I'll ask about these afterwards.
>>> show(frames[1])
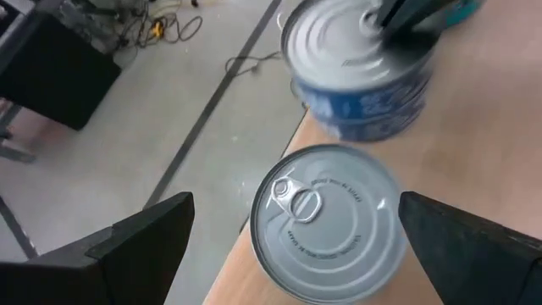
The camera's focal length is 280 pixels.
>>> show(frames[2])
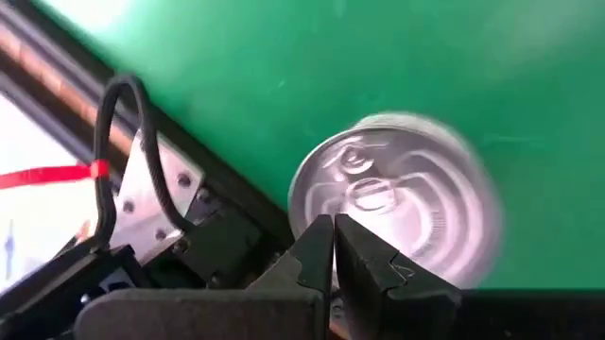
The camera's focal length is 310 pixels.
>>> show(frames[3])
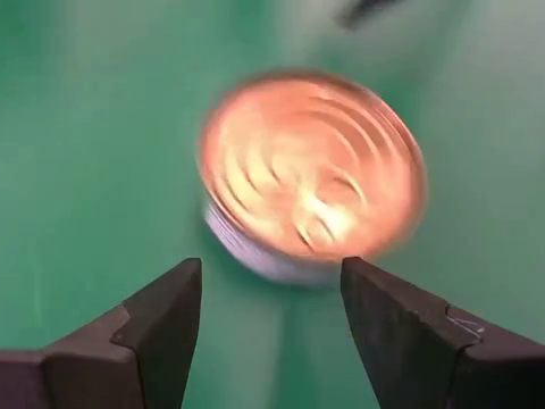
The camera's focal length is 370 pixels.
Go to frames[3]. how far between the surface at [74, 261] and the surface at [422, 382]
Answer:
About 0.12 m
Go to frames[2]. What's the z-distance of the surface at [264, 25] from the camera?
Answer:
About 0.15 m
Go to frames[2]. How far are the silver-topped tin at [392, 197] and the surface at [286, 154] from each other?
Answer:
About 0.08 m
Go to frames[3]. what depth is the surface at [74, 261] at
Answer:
About 0.14 m
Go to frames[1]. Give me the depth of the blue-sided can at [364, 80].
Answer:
About 0.14 m
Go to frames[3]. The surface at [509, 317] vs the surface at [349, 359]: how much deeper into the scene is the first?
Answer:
About 0.02 m
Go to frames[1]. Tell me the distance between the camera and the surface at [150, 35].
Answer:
About 2.24 m
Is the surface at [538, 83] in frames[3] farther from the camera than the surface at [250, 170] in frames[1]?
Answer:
No
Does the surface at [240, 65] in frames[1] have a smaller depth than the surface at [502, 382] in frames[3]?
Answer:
No
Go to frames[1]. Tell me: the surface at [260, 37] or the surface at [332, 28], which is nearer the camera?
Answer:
The surface at [332, 28]
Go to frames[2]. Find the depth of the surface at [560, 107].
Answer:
About 0.12 m
